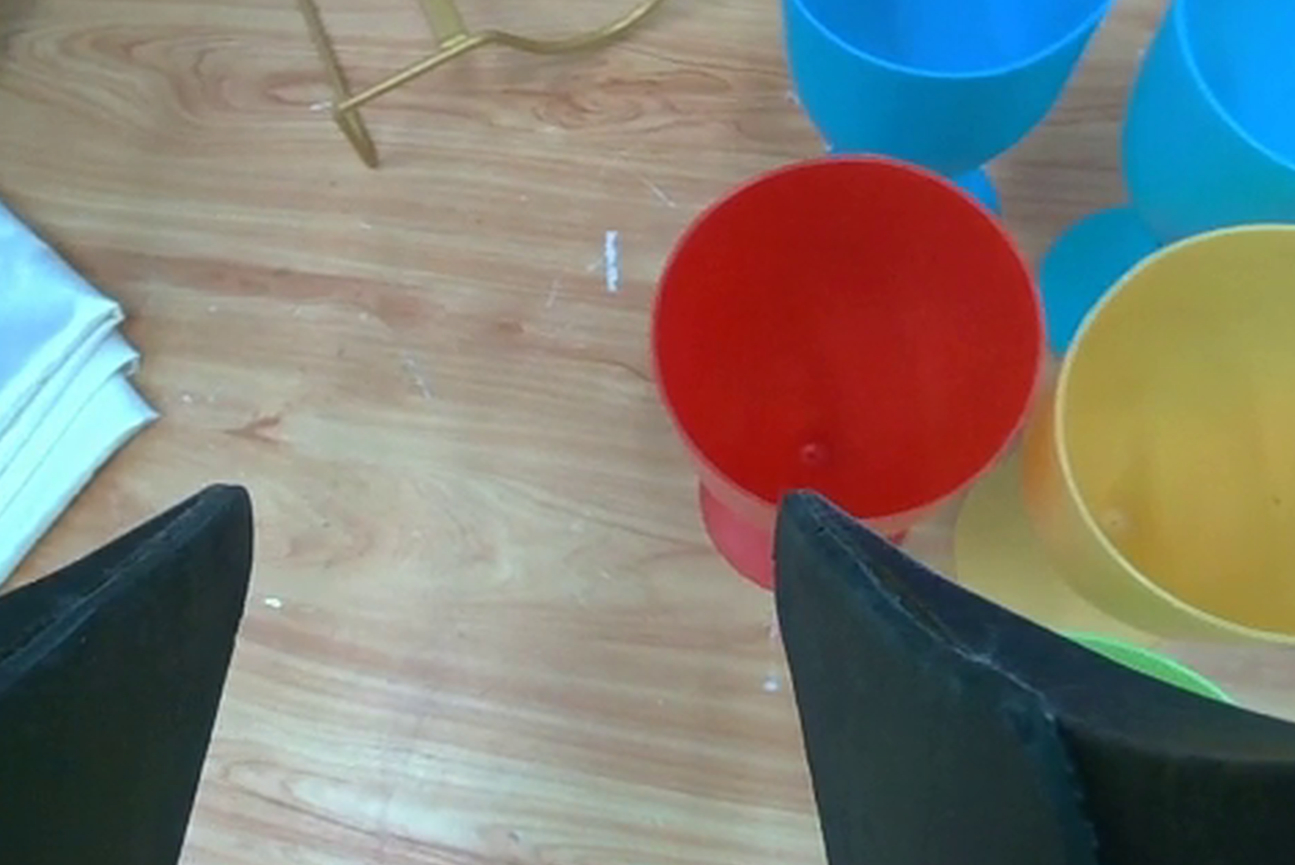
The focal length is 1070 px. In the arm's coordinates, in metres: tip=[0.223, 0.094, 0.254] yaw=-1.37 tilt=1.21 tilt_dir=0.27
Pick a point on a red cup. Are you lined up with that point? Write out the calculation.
Red cup: at (846, 308)
Going straight down, the gripper lands at: (673, 659)
Offset right in the image ≈ 0.061 m
Offset up in the image ≈ 0.083 m
Image right, in the arm's axes = (cos(yaw), sin(yaw)) = (cos(-1.37), sin(-1.37)) = (0.199, -0.980)
Image up, in the arm's axes = (-sin(yaw), cos(yaw)) = (0.980, 0.199)
Move = offset right * image right + offset up * image up = 0.061 * (0.199, -0.980) + 0.083 * (0.980, 0.199) = (0.093, -0.043) m
Goal = tip + move = (0.223, 0.094) + (0.093, -0.043) = (0.316, 0.051) m
Distance to move = sqrt(0.093^2 + (-0.043)^2) = 0.102 m
Lined up (within 0.02 m)? 0.102 >= 0.02, so no
